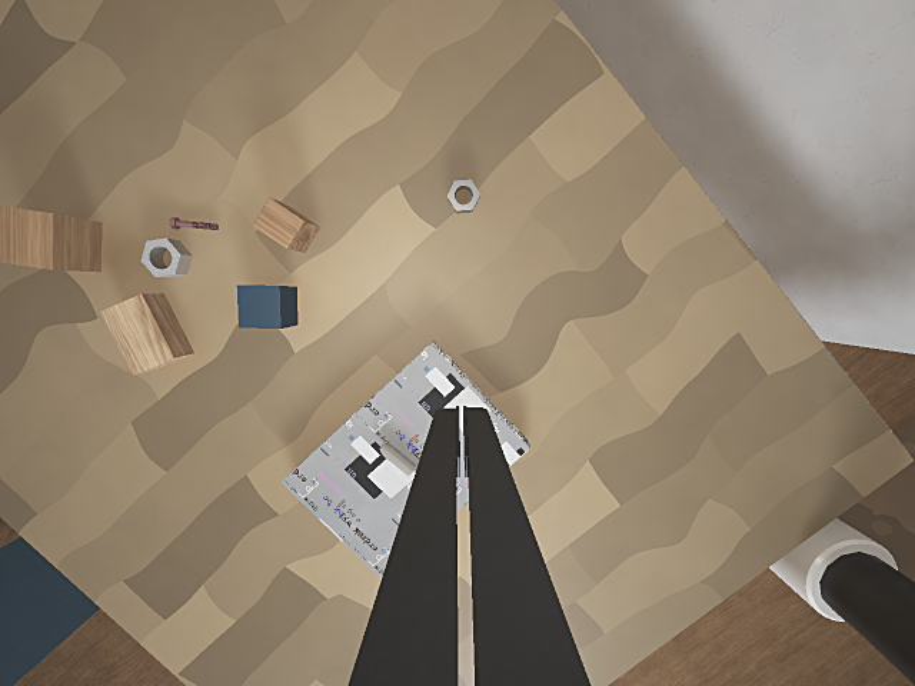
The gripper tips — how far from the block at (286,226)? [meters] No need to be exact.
About 0.29 m from the block at (286,226).
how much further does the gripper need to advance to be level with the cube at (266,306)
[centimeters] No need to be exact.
22 cm ahead.
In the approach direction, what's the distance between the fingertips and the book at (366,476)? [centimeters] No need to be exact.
Estimated 17 cm.
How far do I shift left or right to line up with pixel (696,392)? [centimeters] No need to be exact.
Maybe 23 cm right.
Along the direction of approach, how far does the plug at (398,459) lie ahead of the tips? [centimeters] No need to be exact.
17 cm.
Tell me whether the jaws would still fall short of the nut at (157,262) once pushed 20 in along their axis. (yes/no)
No
